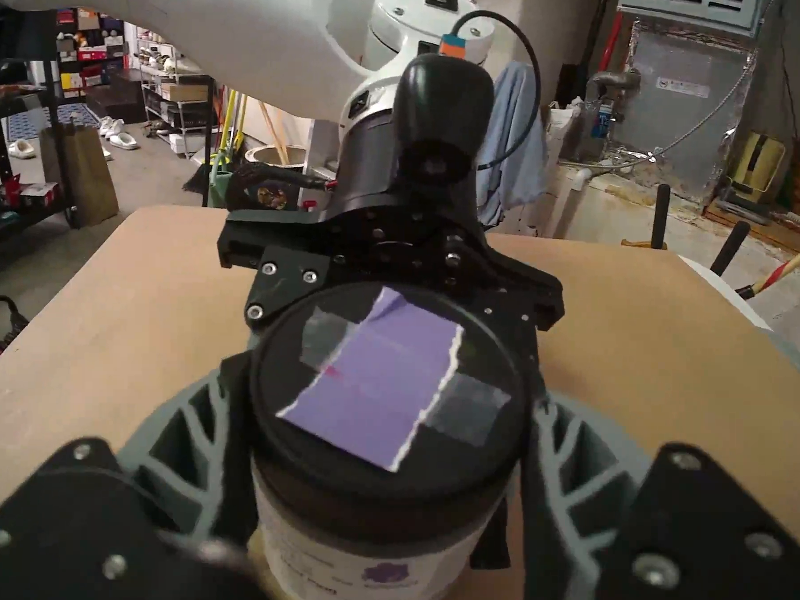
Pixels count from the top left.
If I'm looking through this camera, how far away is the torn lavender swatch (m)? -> 0.100 m
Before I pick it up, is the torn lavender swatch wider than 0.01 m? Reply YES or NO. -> YES
